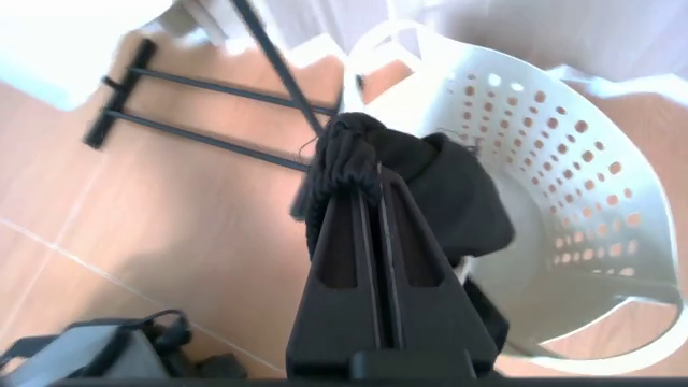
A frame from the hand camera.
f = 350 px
Input: distance from camera to the point at (603, 103)?
1: 80.5 cm
2: 129.2 cm
3: 207.4 cm
Output: 1
Input: Can you tell me whether the point at (66, 165) or the point at (155, 326) is closer to the camera?
1: the point at (155, 326)
2: the point at (66, 165)
Output: 1
Input: Is the point at (553, 231) more remote from the camera than the point at (196, 111)?
1: Yes
2: No
Output: 2
Input: Find the distance between the point at (245, 113) and the camera.
1: 274.1 cm
2: 166.4 cm
3: 101.0 cm
Output: 3
